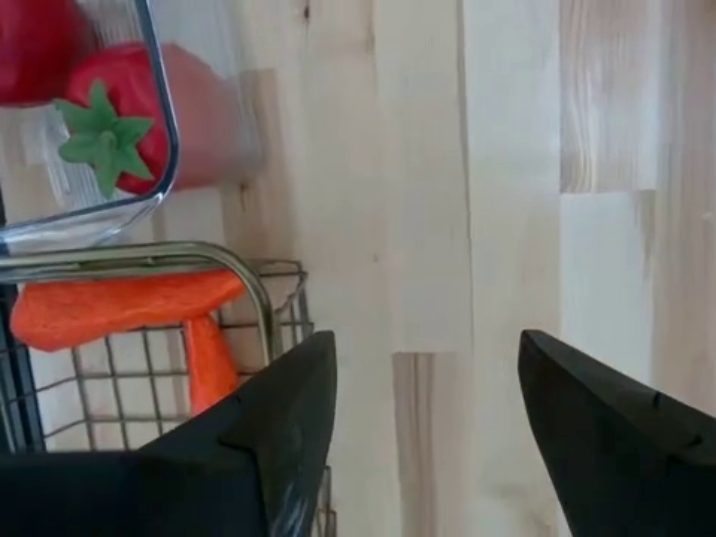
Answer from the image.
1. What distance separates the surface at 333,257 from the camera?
10.2 in.
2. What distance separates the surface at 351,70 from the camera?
9.6 in.
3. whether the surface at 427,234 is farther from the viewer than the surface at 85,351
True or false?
False.
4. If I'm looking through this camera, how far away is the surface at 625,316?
9.0 in.
